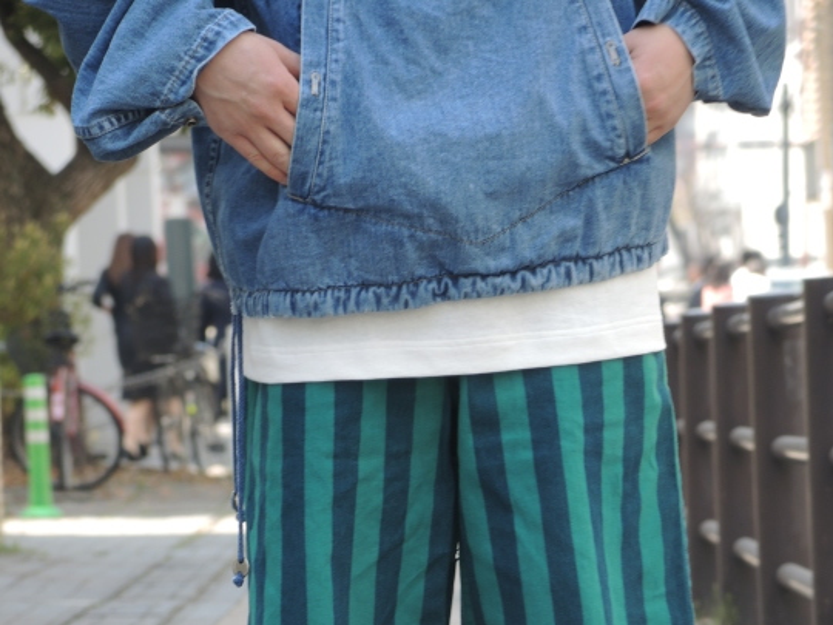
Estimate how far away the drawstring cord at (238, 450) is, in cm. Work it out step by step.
Edge pixels: (235, 313), (240, 587)
Physical span ~ 24.0 cm
Span in the image = sqrt((240 - 235)**2 + (587 - 313)**2) = 274 px
Focal length ~ 7110 px
Depth = focal length * physical span / span in the image = 7110 * 24.0 / 274 = 622.8 cm
